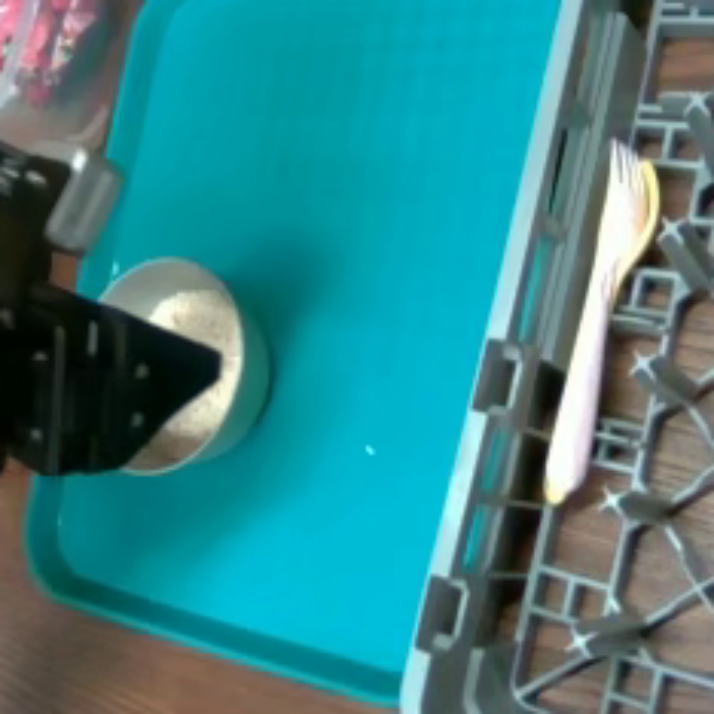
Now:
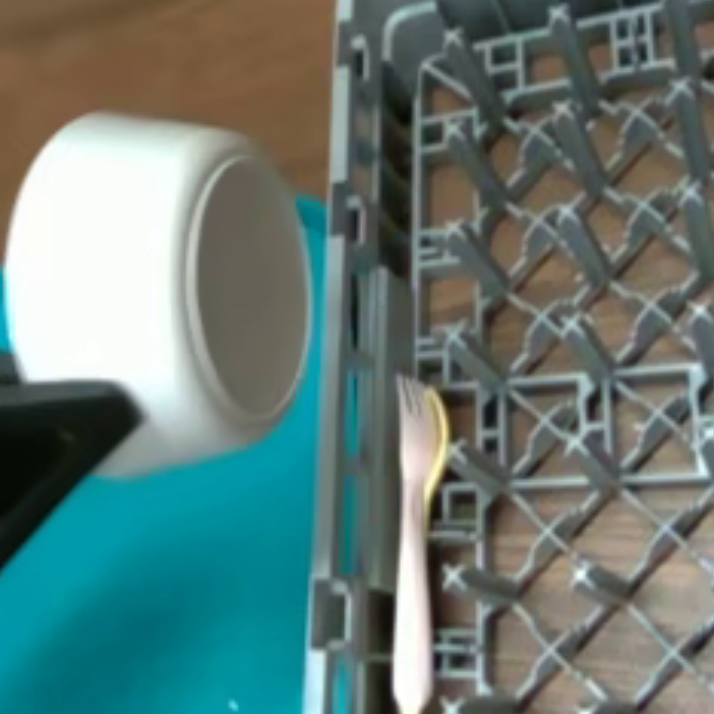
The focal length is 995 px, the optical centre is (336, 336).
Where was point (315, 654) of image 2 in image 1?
[476, 415]
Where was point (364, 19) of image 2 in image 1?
out of view
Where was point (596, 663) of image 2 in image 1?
out of view
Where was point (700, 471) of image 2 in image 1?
out of view
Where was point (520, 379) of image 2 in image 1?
out of view
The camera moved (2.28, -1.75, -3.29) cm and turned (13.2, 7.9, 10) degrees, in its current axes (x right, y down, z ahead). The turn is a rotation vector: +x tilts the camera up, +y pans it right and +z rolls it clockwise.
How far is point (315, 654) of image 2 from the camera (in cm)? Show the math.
Match in image 1: (476, 415)
Lens distortion: small
Without the rotation = (476, 415) rotated by (-13.2, -7.9, -10) degrees = (373, 636)
Parallax in x = 373 - 315 = 58 px
Pixels from centre = 373 - 336 = 37 px
Depth = (focal length * move right - pixels from centre * move ahead) / parallax = (995 * 2.28 - 37 * (-3.29)) / 58 = (2268.6 - (-121.73)) / 58 = 2390.33 / 58 = 41.2 cm
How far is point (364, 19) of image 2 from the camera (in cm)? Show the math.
Match in image 1: out of view, so can't triangulate
Depth ≈ 52.9 cm
